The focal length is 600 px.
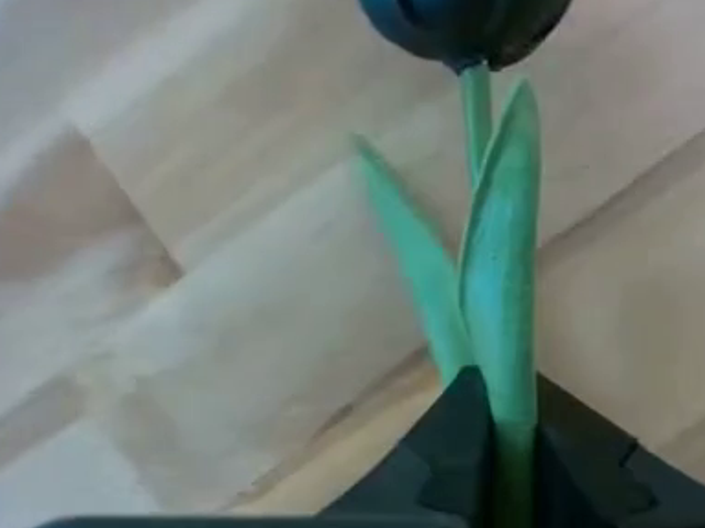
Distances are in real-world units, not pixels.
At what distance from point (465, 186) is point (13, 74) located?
9.7cm

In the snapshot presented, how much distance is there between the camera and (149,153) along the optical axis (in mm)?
132

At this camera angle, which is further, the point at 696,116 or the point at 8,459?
the point at 8,459

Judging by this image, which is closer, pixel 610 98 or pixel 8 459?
pixel 610 98

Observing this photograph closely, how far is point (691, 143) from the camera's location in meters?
0.113

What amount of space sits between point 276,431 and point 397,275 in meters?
0.042

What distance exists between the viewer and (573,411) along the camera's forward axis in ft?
0.264

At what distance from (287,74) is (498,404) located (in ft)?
0.263

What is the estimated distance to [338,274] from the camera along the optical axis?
0.126 metres

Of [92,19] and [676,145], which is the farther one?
[92,19]

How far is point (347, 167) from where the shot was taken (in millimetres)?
125

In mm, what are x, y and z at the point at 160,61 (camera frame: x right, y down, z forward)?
(-39, -42, 131)

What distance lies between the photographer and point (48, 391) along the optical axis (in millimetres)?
137

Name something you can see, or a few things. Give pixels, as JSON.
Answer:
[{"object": "leaf", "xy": [500, 285]}]

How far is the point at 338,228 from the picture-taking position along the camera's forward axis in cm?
12.6

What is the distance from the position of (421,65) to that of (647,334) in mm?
73

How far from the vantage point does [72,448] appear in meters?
0.137

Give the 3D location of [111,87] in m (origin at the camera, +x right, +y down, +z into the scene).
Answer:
(-0.049, -0.036, 0.133)
